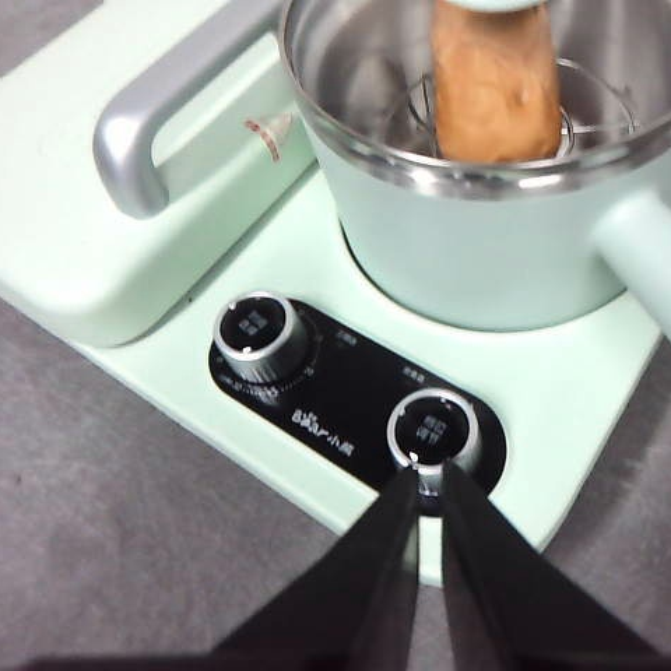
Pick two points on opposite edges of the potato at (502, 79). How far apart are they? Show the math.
True span ≈ 4.6 cm
Opposite edges: (434, 83), (557, 76)
Span in pixels = √((557 - 434)² + (83 - 76)²) = 123 px
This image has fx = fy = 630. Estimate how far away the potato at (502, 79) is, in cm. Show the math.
Depth = focal length × true span / span in pixels = 630 × 4.6 / 123 = 23.6 cm
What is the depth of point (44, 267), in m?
0.26
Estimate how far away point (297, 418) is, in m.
0.25
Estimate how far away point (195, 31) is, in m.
0.26
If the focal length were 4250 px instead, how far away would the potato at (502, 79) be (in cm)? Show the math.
Depth = focal length × true span / span in pixels = 4250 × 4.6 / 123 = 158.9 cm
